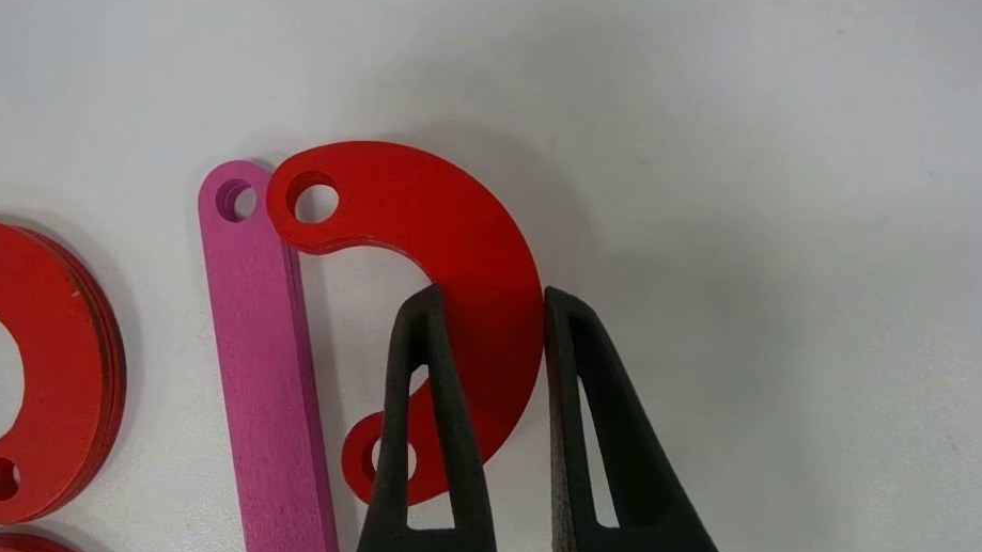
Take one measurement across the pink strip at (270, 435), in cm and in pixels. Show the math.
Actual span: about 1.9 cm
Edge pixels: (230, 441), (321, 428)
Span in pixels = sqrt((321 - 230)^2 + (441 - 428)^2) = 92 px
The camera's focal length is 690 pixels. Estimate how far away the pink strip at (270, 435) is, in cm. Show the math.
Distance from the camera = focal length * actual span / span in pixels = 690 * 1.9 / 92 = 14.2 cm
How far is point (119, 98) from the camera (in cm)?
15.6
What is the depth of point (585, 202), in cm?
13.6
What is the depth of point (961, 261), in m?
0.124
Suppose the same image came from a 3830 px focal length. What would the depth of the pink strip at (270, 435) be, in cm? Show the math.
Distance from the camera = focal length * actual span / span in pixels = 3830 * 1.9 / 92 = 79.1 cm
